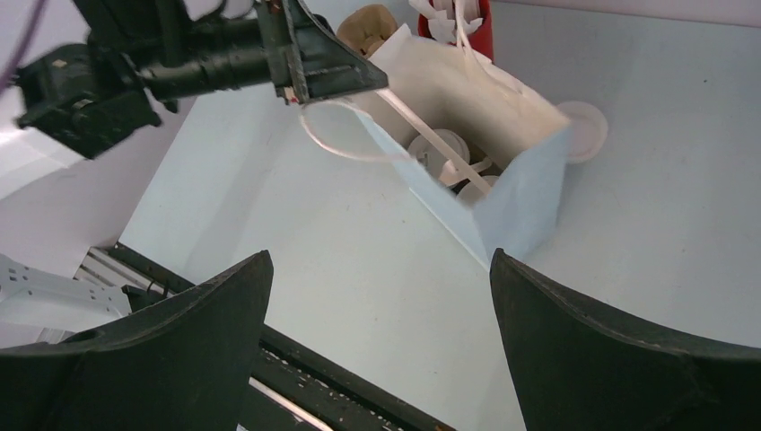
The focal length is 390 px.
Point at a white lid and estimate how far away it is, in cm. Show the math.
Pixel: (588, 118)
Edges: (579, 101), (591, 158)
Size in the image = √((591 - 579)² + (158 - 101)²) = 58 px
Physical size ≈ 9.1 cm
Distance from the camera = focal length × physical size / size in the image = 390 × 9.1 / 58 = 61.2 cm
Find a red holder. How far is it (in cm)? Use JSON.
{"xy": [482, 39], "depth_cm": 55.6}
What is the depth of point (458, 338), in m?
0.562
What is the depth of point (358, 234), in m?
0.658
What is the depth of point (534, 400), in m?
0.106
